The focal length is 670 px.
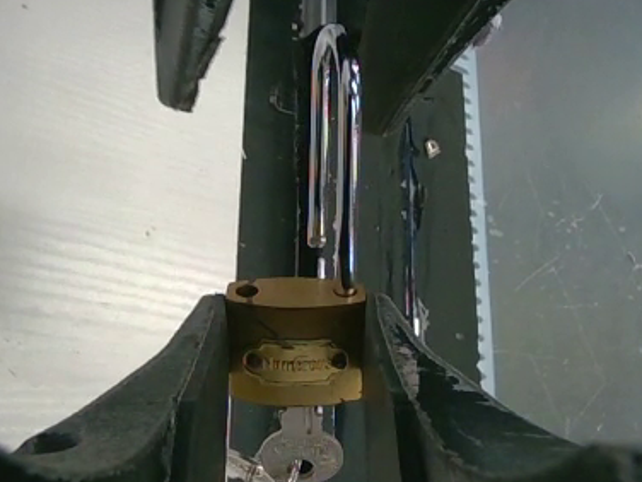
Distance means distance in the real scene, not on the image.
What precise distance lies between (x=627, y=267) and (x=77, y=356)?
414mm

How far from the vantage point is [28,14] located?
0.265m

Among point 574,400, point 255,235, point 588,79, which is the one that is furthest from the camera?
point 588,79

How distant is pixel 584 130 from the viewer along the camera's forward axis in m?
0.514

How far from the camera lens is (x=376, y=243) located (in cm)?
35.6

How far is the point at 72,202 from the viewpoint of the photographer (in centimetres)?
26.2

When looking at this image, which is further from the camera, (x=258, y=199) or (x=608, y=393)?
(x=608, y=393)

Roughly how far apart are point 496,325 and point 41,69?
0.282 m

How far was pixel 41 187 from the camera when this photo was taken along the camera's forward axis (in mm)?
256

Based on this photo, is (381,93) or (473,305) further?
(473,305)

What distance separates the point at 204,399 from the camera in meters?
0.088

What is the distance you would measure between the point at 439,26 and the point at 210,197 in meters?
0.191

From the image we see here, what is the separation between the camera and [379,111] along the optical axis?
0.474 feet

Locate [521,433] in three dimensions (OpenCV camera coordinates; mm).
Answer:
(22, 21, 74)

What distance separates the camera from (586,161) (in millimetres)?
506

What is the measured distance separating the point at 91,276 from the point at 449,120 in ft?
0.799

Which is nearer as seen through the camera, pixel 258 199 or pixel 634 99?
pixel 258 199

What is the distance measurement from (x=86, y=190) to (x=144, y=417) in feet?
0.667

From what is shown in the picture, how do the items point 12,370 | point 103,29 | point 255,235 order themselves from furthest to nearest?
point 255,235
point 103,29
point 12,370

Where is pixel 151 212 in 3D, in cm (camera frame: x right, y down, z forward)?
(-7.2, -1.2, 28.2)

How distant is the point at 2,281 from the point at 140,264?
0.178ft

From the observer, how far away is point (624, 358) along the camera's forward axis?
0.480m

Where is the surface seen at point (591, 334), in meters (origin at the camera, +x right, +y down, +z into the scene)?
(0.185, 0.063, 0.460)
